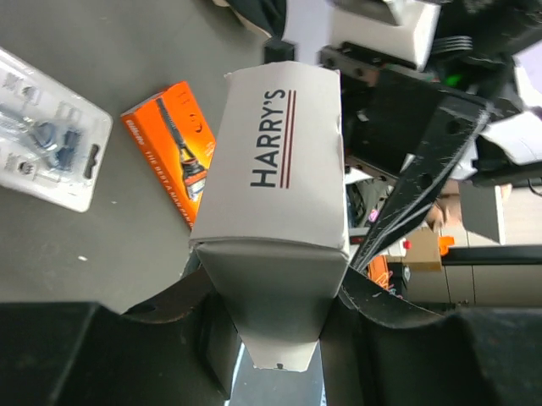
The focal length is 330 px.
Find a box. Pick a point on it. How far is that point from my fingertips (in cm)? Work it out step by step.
Where the fingertips would meet: at (277, 246), depth: about 14.9 cm
Box: at (269, 237), depth: about 7.0 cm
Ahead = object depth - fingertip depth = 7.0 - 14.9 = -7.9 cm
Right of the fingertips: about -0.2 cm
Down from the fingertips: about -1.2 cm
Total distance = sqrt(ahead^2 + right^2 + down^2) = sqrt((-7.9)^2 + (-0.2)^2 + (-1.2)^2) = 8.0 cm
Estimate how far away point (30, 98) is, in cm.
26.9
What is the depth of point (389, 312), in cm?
6.8
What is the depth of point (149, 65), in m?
0.388
